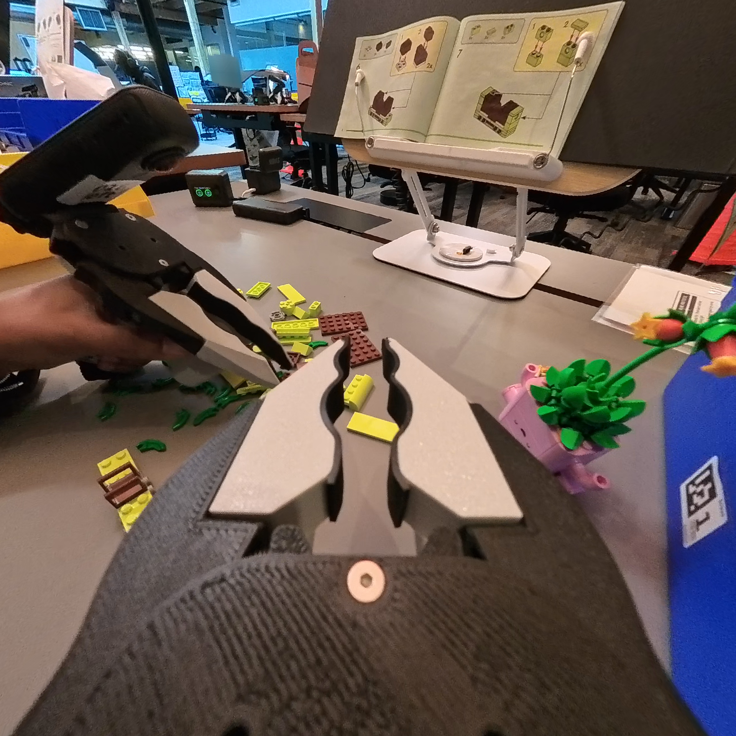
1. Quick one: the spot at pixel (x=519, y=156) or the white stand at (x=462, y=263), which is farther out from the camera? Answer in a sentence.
The more distant is the white stand at (x=462, y=263).
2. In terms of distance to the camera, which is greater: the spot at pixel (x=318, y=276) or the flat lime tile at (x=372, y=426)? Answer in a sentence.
The spot at pixel (x=318, y=276) is farther.
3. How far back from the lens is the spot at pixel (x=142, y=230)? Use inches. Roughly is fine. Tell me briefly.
8 inches.
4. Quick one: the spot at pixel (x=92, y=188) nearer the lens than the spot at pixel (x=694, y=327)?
no
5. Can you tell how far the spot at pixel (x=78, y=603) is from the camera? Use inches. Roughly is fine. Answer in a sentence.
The spot at pixel (x=78, y=603) sits about 6 inches away.
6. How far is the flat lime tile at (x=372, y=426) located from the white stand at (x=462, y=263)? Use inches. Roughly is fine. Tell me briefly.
Somewhere around 12 inches.
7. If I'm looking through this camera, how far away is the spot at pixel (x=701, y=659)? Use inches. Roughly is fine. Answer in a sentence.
The camera is 5 inches from the spot at pixel (x=701, y=659).
